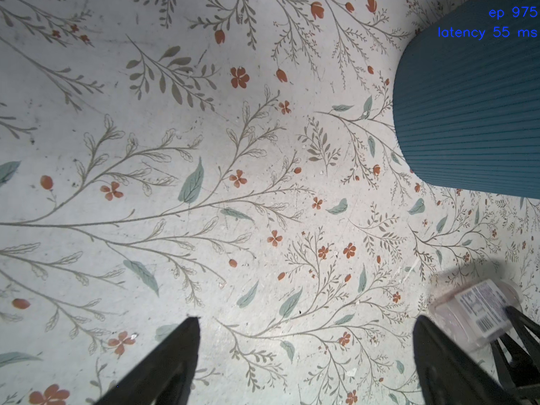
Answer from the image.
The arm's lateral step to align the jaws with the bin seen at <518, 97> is 0.165 m right.
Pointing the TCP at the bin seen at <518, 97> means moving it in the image up.
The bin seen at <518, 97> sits 0.183 m from the camera.
